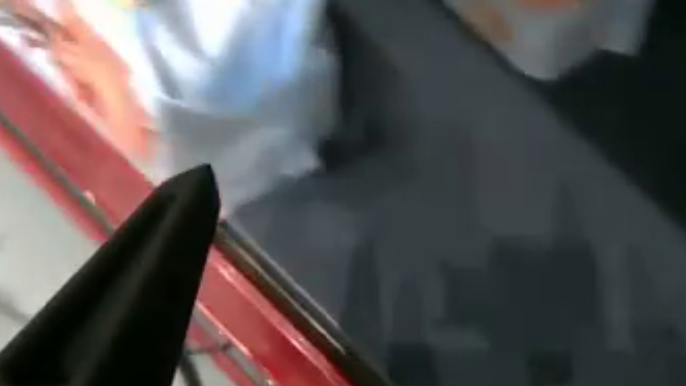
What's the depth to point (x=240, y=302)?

26.7 cm

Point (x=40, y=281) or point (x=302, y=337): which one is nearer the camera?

point (x=302, y=337)

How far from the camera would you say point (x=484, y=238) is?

26.6 cm

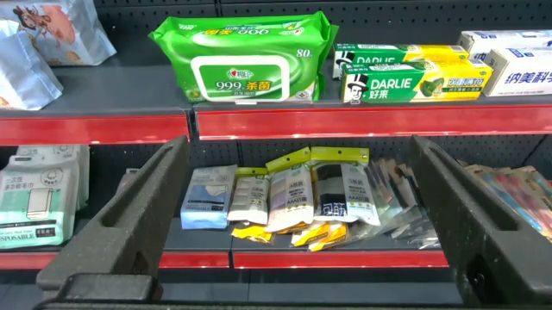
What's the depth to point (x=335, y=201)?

66.8 cm

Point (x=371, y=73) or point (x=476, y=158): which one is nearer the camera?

point (x=371, y=73)

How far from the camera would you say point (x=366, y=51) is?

39.9 cm

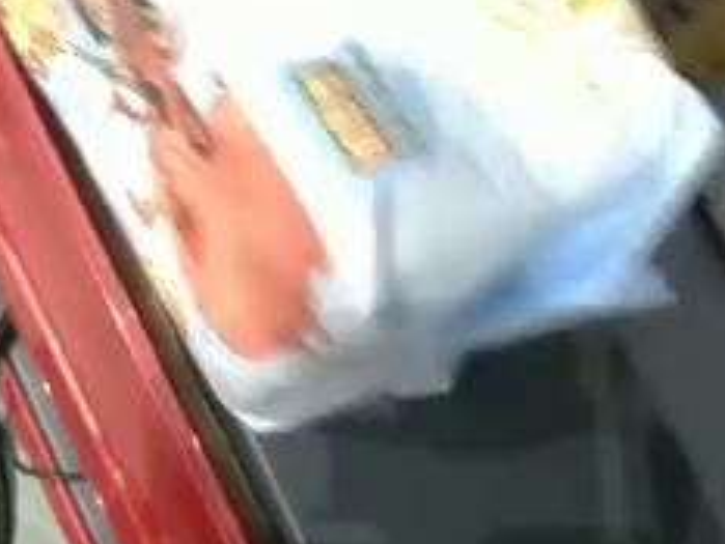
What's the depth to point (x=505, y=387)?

24.6 cm

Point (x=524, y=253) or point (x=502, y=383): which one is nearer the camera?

point (x=524, y=253)

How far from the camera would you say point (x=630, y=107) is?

15.0 cm

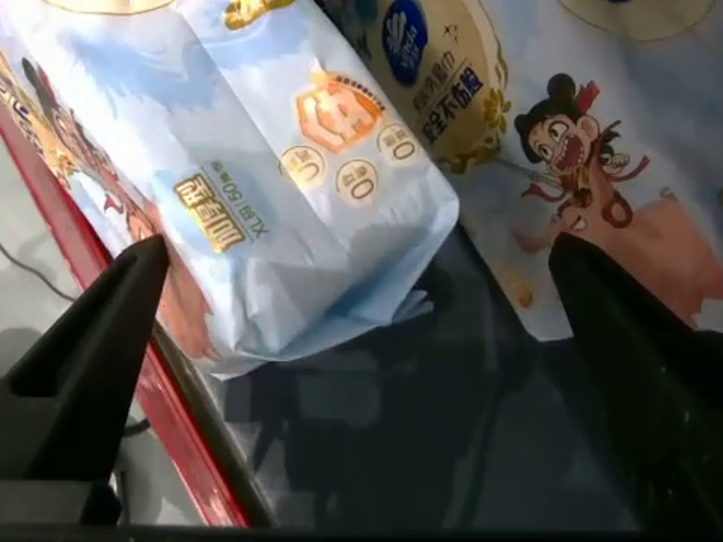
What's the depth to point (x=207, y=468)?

19.3 cm

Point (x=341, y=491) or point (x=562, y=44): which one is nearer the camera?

point (x=562, y=44)

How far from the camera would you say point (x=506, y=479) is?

21.4 cm

